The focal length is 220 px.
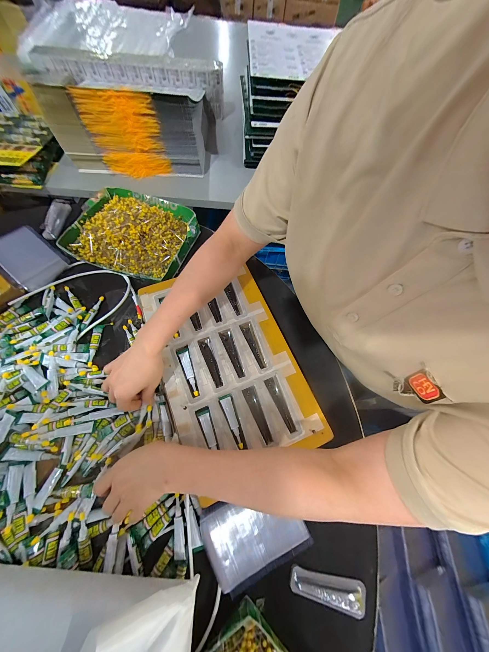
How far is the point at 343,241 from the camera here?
0.228 meters

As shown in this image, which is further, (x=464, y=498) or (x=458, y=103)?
(x=464, y=498)

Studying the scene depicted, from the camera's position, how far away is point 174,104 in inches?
18.88

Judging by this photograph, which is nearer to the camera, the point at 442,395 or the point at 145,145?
the point at 442,395

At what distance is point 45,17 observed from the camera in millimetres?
814

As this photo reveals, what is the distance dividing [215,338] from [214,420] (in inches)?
5.49

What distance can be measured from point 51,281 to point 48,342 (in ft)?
0.501

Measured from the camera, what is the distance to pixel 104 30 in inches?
39.62

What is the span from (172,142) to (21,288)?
0.488 meters

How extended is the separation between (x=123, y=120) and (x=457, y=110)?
665mm

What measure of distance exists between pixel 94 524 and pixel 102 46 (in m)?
1.903

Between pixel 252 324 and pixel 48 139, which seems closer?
pixel 252 324

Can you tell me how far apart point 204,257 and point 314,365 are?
0.283m

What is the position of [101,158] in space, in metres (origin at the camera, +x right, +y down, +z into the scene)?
(-0.383, -0.448, 0.577)

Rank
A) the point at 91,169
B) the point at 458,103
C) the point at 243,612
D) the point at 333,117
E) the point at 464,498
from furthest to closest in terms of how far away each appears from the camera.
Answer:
1. the point at 91,169
2. the point at 243,612
3. the point at 333,117
4. the point at 464,498
5. the point at 458,103

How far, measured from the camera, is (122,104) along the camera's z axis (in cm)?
48.6

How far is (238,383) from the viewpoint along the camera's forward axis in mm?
371

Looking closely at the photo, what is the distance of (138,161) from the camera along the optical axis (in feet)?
1.915

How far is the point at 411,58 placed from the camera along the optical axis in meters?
0.142

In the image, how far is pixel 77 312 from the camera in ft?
1.410

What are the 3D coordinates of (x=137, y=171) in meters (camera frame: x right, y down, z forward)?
(-0.300, -0.434, 0.607)

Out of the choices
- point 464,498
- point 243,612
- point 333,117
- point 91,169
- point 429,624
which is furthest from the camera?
point 91,169

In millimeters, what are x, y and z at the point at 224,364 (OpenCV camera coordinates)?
(-36, 68, 381)
